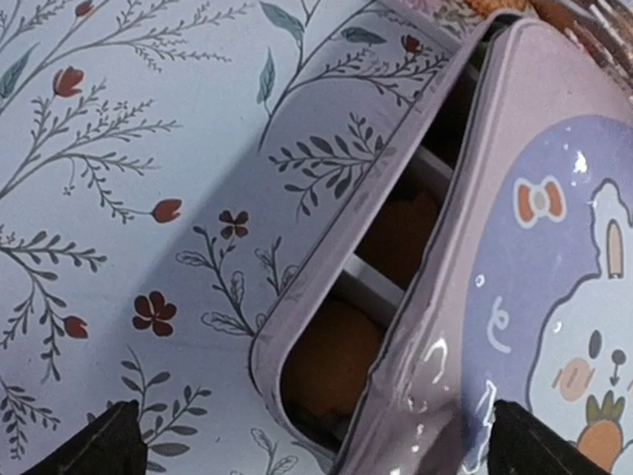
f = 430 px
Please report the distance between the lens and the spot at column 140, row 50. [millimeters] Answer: Depth: 164 millimetres.
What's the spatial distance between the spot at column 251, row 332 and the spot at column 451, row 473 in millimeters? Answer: I'd say 88 millimetres.
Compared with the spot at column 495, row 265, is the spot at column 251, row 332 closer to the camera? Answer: No.
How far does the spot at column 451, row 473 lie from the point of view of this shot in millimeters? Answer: 97 millimetres or so.
